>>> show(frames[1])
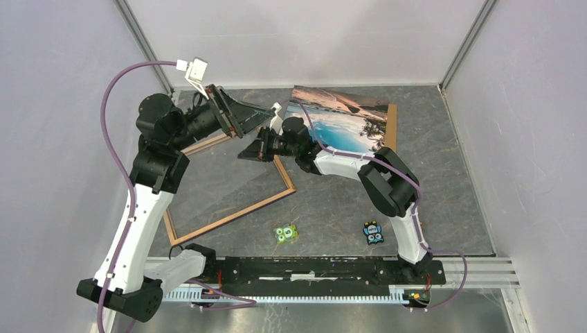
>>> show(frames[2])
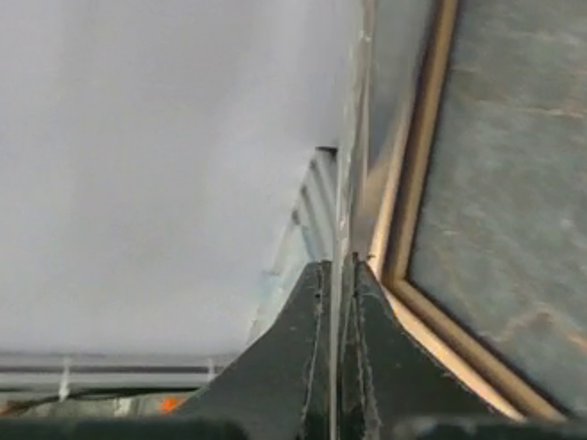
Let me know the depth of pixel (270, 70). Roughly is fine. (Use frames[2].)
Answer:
Approximately 600 mm.
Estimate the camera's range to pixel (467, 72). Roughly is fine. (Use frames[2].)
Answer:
Maybe 429 mm.
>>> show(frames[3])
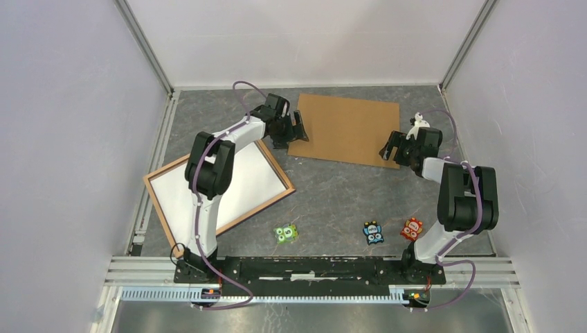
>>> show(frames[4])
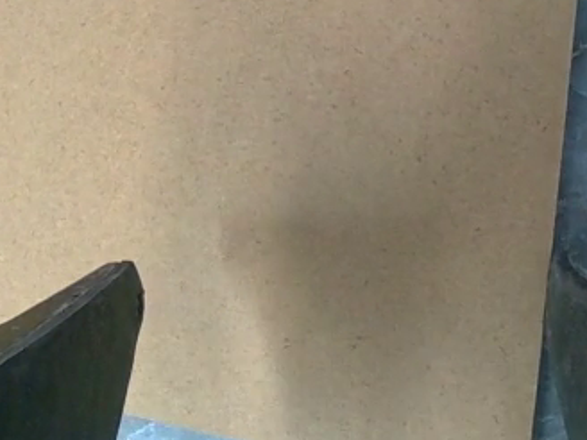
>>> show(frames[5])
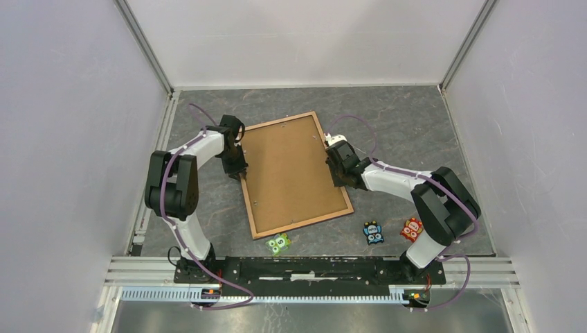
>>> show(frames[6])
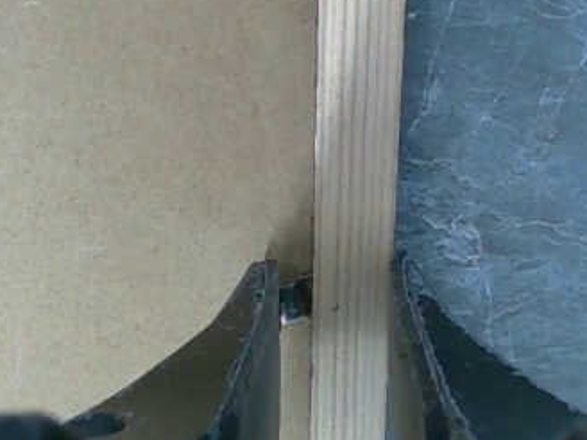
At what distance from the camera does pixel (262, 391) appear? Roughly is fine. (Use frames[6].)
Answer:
Its depth is about 87 mm.
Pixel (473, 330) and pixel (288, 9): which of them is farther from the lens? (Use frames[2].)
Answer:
That's pixel (288, 9).
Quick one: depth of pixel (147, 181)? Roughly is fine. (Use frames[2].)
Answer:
654 mm, roughly.
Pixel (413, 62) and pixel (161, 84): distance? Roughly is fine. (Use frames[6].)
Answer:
It's about 50 mm.
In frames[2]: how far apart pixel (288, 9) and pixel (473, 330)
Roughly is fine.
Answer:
Close to 283 mm.
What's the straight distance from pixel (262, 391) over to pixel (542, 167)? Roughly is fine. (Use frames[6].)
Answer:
Approximately 96 mm.
